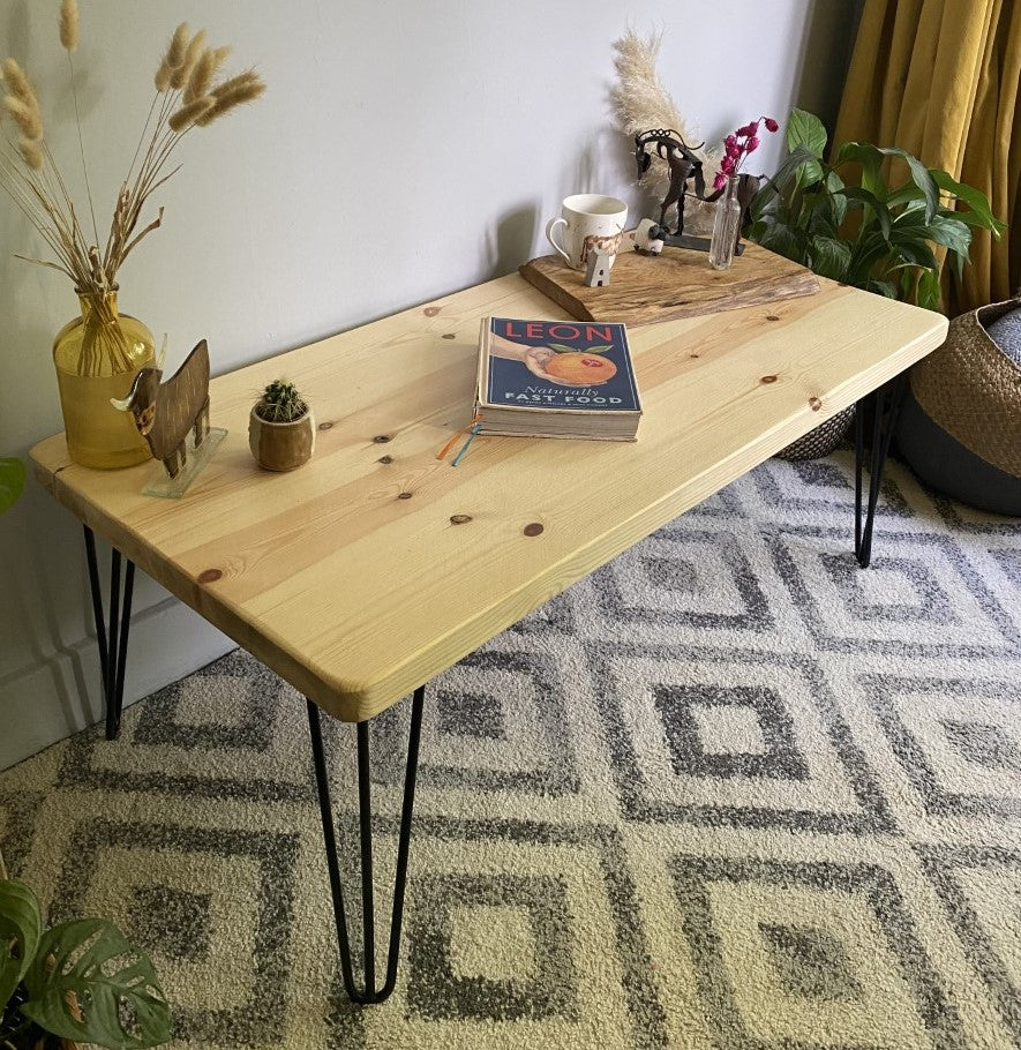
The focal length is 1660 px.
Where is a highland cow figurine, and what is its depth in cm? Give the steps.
Pixel: (171, 407)
Opposite edges: (157, 458), (203, 339)
Apparent span = sqrt((203 - 157)**2 + (458 - 339)**2) = 128 px
Physical span ~ 13.5 cm
Depth = focal length * physical span / apparent span = 1660 * 13.5 / 128 = 175.1 cm
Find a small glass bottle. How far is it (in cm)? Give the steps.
Pixel: (726, 226)
Opposite edges: (720, 269), (733, 175)
Apparent span = sqrt((733 - 720)**2 + (269 - 175)**2) = 95 px
Physical span ~ 13.2 cm
Depth = focal length * physical span / apparent span = 1660 * 13.2 / 95 = 230.7 cm
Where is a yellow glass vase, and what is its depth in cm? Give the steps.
Pixel: (99, 380)
Opposite edges: (99, 294), (102, 467)
Apparent span = sqrt((102 - 99)**2 + (467 - 294)**2) = 173 px
Physical span ~ 18.7 cm
Depth = focal length * physical span / apparent span = 1660 * 18.7 / 173 = 179.4 cm
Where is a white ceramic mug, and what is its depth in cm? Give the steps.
Pixel: (588, 227)
Opposite edges: (556, 249), (624, 203)
Apparent span = sqrt((624 - 556)**2 + (249 - 203)**2) = 82 px
Physical span ~ 11.2 cm
Depth = focal length * physical span / apparent span = 1660 * 11.2 / 82 = 226.7 cm
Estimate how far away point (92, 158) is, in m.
1.840
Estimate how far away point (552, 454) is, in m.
1.906
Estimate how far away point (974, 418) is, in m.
2.617
